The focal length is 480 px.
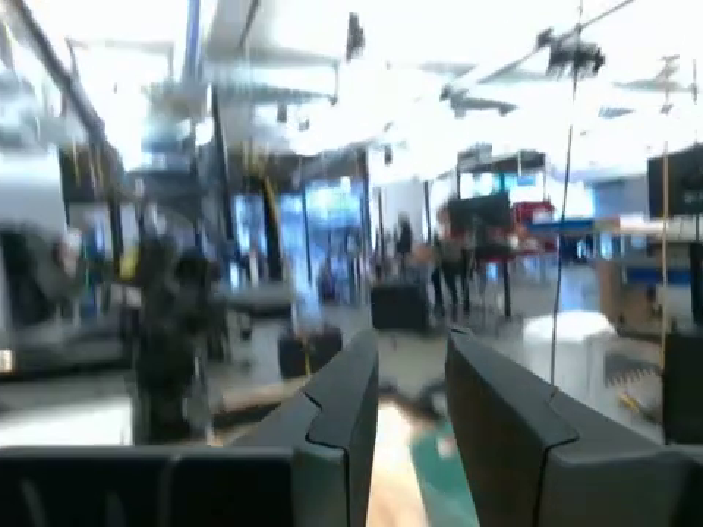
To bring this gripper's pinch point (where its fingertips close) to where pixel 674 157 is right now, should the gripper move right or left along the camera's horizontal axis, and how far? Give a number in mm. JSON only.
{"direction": "right", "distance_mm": 1796}

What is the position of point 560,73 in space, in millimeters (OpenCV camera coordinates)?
(1988, -1804, 4425)

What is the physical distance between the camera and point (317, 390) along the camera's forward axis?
75mm

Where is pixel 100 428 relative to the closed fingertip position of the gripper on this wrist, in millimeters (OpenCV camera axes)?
(-348, 200, 532)

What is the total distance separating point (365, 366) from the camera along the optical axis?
85mm

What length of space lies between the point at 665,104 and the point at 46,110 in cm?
558.7

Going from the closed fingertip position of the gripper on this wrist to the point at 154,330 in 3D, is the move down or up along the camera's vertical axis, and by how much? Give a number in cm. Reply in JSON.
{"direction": "down", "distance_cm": 6.2}

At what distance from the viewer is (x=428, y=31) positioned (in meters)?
4.32

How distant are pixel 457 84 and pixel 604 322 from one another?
11.141ft

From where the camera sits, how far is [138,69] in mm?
4403

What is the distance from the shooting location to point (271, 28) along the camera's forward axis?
4.29m

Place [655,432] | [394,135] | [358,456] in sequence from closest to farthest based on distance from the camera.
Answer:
[358,456] < [655,432] < [394,135]

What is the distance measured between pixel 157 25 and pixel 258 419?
4.32 meters

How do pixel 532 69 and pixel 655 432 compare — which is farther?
pixel 532 69

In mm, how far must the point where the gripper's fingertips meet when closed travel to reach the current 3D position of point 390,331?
4714

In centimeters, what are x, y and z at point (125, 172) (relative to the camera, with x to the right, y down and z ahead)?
(-199.5, -80.9, 428.8)

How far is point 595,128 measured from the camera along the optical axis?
4.51 metres

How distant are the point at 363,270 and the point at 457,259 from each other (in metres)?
1.17

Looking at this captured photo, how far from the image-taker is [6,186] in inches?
166.14

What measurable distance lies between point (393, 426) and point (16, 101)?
191.14 inches

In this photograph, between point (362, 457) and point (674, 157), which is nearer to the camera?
point (362, 457)

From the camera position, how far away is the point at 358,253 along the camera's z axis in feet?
17.29

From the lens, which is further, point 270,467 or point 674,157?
point 674,157

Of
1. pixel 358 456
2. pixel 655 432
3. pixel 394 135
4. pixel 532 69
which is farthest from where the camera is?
pixel 394 135

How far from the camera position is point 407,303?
4668 mm

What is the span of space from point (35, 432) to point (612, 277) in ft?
15.45

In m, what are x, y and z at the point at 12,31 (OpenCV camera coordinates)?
(-2.728, -1.872, 3.942)
